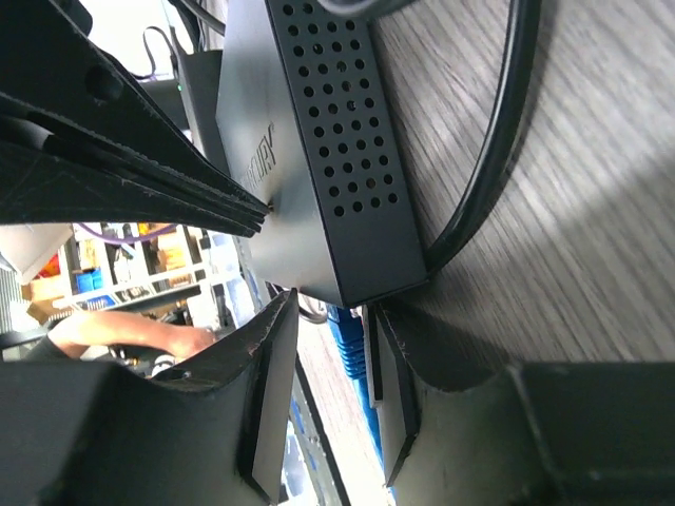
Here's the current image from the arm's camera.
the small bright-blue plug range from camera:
14.6 centimeters
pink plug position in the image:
not in view
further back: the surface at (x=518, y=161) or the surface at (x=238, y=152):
the surface at (x=238, y=152)
